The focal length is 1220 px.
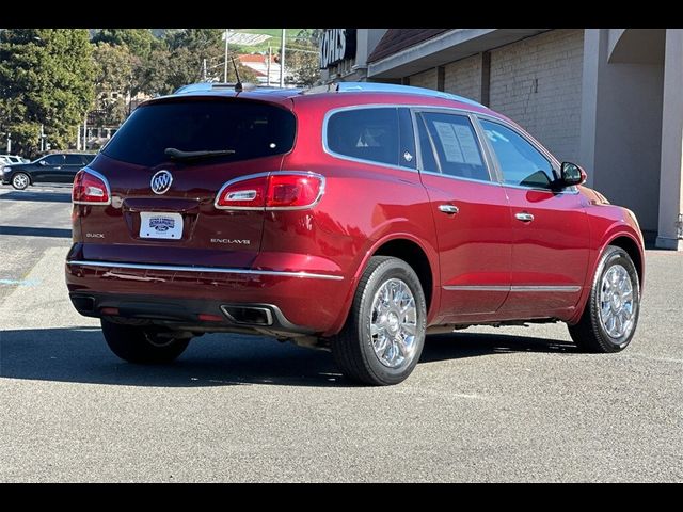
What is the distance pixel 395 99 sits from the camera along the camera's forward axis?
7910 mm

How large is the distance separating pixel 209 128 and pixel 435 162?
60.5 inches

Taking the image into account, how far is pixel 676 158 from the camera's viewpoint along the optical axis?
21734 mm

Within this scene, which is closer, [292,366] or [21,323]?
[292,366]

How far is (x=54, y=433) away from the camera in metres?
6.07

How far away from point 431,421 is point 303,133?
189 centimetres

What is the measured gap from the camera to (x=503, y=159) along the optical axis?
28.2 feet

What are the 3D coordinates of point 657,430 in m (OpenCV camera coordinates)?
(1.64, 0.91, 6.35)

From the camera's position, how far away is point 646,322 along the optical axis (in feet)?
36.8

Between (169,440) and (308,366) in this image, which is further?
(308,366)

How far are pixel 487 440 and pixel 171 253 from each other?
227 centimetres

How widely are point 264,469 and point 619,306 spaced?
4.85 meters

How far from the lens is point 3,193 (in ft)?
153

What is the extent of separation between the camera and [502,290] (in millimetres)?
8391

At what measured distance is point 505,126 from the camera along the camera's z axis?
8773mm

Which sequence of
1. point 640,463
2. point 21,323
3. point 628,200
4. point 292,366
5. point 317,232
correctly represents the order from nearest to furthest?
point 640,463
point 317,232
point 292,366
point 21,323
point 628,200

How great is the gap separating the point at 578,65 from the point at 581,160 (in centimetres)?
215

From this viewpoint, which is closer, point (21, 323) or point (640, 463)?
point (640, 463)

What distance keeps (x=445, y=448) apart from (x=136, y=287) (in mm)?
2355

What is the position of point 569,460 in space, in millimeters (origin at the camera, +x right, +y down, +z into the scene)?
(1049, 941, 5629)

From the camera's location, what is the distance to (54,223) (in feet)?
88.8

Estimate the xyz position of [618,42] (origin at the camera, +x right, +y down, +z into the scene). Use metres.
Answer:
(5.46, -4.22, 24.09)

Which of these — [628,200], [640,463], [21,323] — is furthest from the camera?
[628,200]
